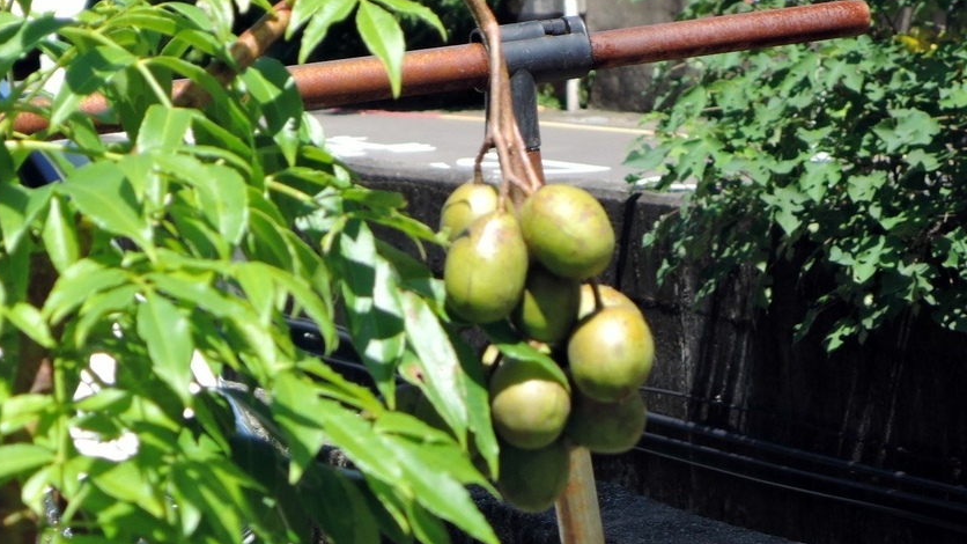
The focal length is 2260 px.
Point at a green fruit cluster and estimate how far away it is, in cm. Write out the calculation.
Pixel: (555, 324)
Edge pixels: (495, 189), (562, 492)
Span in pixels = sqrt((562 - 495)^2 + (492 - 189)^2) = 310 px
True span: about 18.7 cm
Distance = focal length * true span / span in pixels = 2260 * 18.7 / 310 = 136.3 cm
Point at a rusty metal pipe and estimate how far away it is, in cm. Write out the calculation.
Pixel: (729, 34)
Edge pixels: (593, 50), (871, 16)
Span in pixels = sqrt((871 - 593)^2 + (50 - 16)^2) = 280 px
True span: about 21.5 cm
Distance = focal length * true span / span in pixels = 2260 * 21.5 / 280 = 173.5 cm
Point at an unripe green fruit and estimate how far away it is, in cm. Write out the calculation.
Pixel: (486, 270)
Edge pixels: (471, 322), (503, 211)
Span in pixels = sqrt((503 - 471)^2 + (322 - 211)^2) = 116 px
True span: about 6.8 cm
Distance = focal length * true span / span in pixels = 2260 * 6.8 / 116 = 132.5 cm
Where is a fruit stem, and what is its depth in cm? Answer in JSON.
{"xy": [500, 94], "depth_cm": 138.2}
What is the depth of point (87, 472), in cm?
114.4
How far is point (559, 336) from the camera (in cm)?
139.1
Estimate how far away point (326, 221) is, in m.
1.33
